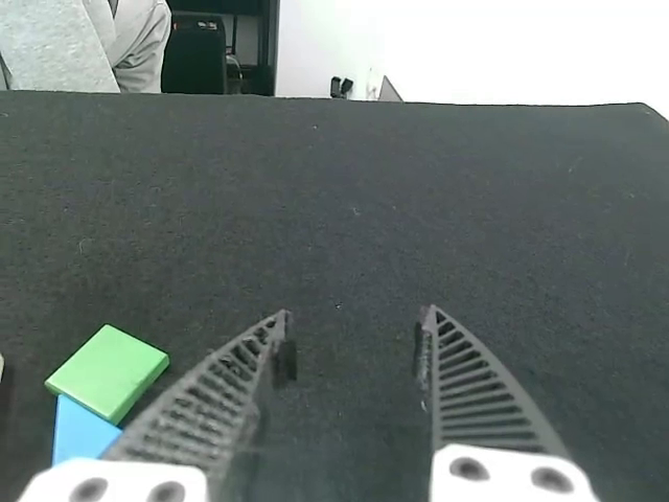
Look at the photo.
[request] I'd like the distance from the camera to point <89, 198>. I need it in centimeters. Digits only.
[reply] 27.1
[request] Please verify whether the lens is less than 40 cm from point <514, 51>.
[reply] no
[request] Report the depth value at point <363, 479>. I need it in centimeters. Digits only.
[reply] 17.9
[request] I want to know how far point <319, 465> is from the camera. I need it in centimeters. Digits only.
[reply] 18.1
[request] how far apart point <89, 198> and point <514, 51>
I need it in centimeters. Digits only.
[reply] 54.2
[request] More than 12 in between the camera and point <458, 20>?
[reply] yes
